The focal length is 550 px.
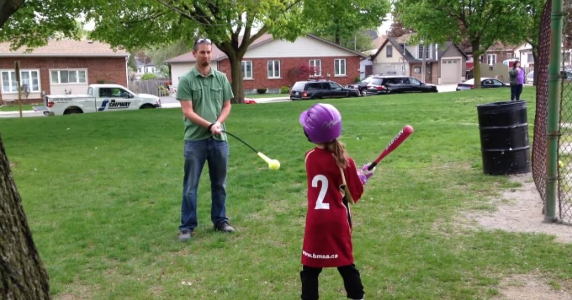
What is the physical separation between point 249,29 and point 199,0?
24.1ft

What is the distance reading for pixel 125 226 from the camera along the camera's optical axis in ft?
19.1

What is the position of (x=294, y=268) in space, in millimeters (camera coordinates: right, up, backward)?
(68, -965, -4449)

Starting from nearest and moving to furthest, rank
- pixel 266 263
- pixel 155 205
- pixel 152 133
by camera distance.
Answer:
pixel 266 263 → pixel 155 205 → pixel 152 133

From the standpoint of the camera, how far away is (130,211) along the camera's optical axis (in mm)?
6441

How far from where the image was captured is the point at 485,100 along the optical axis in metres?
20.6

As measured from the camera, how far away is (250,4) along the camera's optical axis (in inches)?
517

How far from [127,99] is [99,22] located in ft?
16.0

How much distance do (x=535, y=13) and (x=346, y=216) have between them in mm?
33650

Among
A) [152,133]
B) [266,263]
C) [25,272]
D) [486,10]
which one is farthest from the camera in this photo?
[486,10]

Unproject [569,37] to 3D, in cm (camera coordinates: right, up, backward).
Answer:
(308, 122, -593)

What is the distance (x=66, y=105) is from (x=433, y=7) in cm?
2214

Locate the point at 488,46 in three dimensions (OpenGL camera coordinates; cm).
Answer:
(1273, 651, -3425)

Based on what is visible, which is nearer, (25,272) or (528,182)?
(25,272)

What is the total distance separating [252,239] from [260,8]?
342 inches

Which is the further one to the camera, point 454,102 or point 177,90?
point 454,102

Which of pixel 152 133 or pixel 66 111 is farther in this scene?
pixel 66 111

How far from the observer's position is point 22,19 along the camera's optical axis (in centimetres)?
1845

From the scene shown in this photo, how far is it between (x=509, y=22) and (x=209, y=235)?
3172cm

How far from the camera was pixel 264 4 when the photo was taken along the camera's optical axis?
12734mm

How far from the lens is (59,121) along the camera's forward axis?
17.3 meters

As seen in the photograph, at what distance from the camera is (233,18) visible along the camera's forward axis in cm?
1936

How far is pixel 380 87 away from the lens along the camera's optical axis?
3509cm
